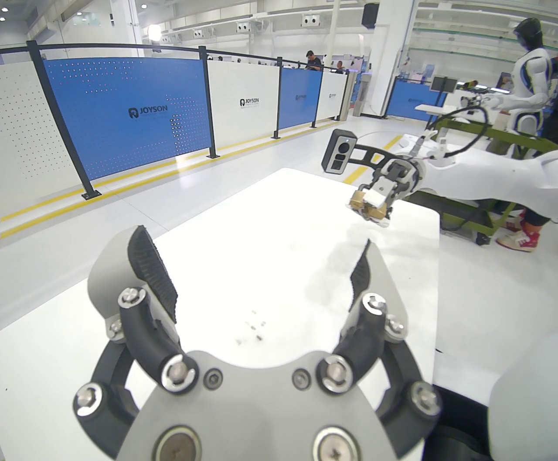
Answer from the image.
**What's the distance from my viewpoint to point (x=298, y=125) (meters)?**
4.058 m

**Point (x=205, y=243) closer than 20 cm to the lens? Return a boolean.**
false

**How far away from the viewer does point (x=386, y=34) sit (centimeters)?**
446.2 cm

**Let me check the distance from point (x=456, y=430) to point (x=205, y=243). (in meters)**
0.808 m

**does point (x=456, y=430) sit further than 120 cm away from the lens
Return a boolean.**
false

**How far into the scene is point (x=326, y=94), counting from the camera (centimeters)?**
428.4 cm

